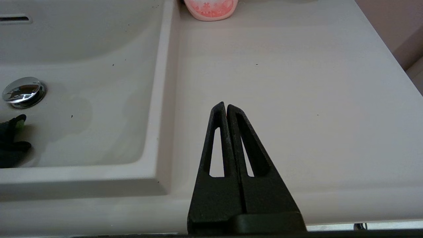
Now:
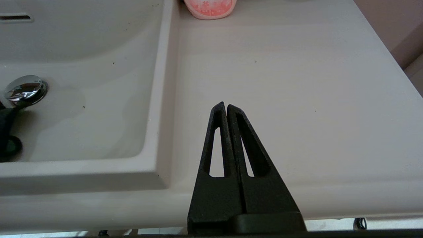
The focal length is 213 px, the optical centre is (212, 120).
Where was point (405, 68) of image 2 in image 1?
[407, 70]
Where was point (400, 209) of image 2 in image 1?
[404, 215]
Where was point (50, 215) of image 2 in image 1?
[49, 221]
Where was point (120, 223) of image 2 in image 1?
[120, 230]
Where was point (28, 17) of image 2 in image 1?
[26, 18]
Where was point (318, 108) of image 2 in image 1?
[320, 112]
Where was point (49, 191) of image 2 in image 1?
[48, 197]
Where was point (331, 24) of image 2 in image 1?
[333, 25]
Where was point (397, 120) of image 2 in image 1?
[401, 124]
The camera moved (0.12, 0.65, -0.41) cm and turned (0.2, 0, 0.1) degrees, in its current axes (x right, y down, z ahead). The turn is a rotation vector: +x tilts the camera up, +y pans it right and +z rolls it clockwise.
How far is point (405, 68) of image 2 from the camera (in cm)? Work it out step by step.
Match in image 1: (407, 70)
Lens distortion: small
With the camera's turn undone = (407, 70) rotated by (-0.2, 0, -0.1) degrees = (407, 70)
Parallax in x = 407 - 405 = 2 px, too small to triangulate
Depth by eye ≈ 72.7 cm
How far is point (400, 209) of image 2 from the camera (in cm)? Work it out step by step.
Match in image 1: (404, 215)
Lens distortion: small
With the camera's turn undone = (404, 215) rotated by (-0.2, 0, -0.1) degrees = (404, 216)
Parallax in y = 216 - 209 = 7 px, too small to triangulate
Depth by eye ≈ 23.4 cm
